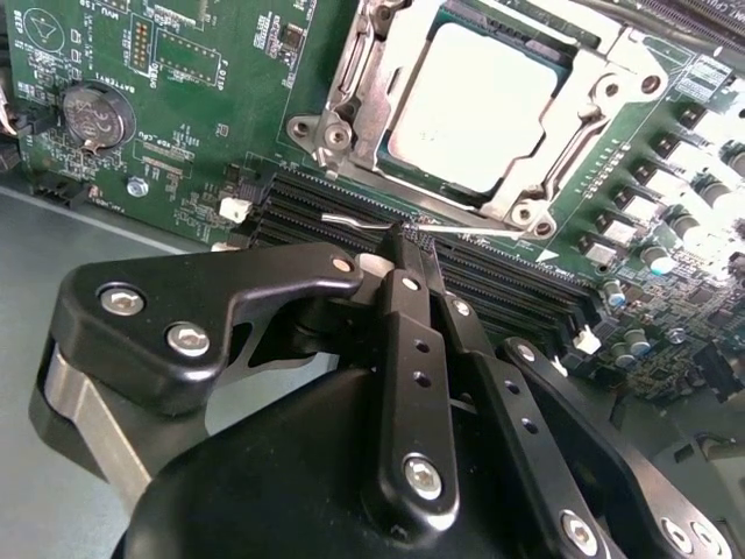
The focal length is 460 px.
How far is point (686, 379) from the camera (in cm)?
21.1
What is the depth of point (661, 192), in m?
0.151
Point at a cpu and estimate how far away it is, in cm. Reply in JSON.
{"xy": [472, 105], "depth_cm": 13.8}
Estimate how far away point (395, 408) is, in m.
0.076
